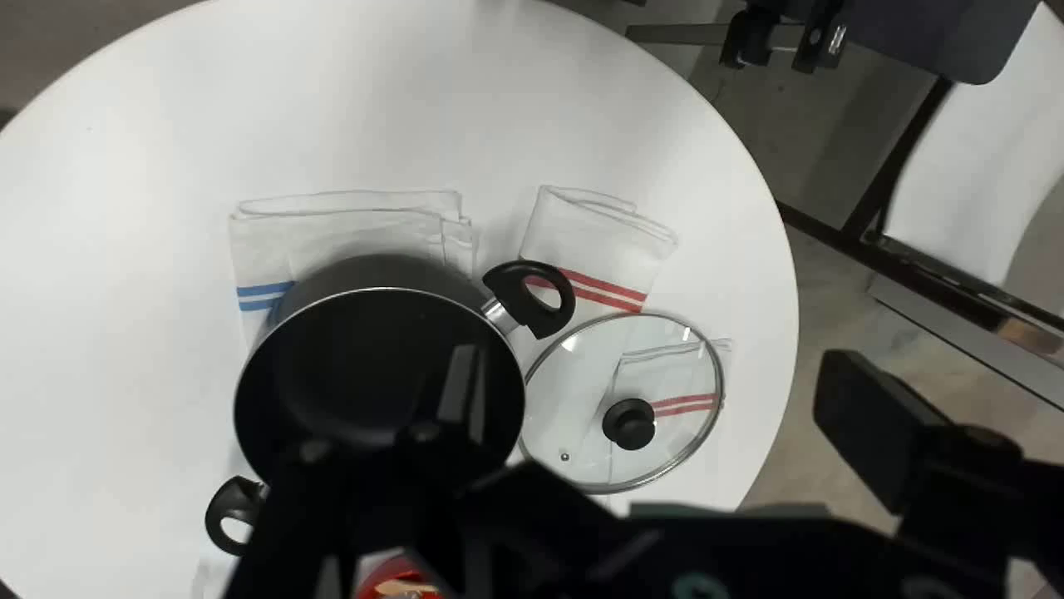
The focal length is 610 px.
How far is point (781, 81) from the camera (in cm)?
149.6
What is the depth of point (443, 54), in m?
0.51
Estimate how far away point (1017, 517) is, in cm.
10.1
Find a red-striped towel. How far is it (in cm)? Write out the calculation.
Pixel: (594, 236)
Edge pixels: (570, 330), (614, 198)
Apparent size = √((614 - 570)² + (330 - 198)²) = 139 px
Physical size ≈ 14.5 cm
Depth = focal length × physical size / apparent size = 610 × 14.5 / 139 = 63.6 cm
